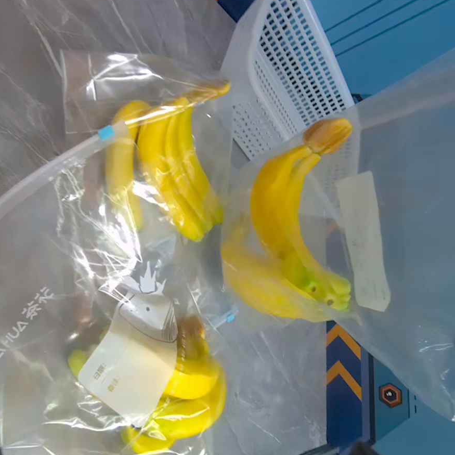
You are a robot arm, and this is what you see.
How wide is the white label seen at 125,374, for grasping purposes?
~7.0 cm.
How far off is the white label seen at 125,374 from the banana seen at 122,196?
~17.5 cm.
Tell me the distance from the viewpoint to the white label seen at 125,374.
~29.6 cm.
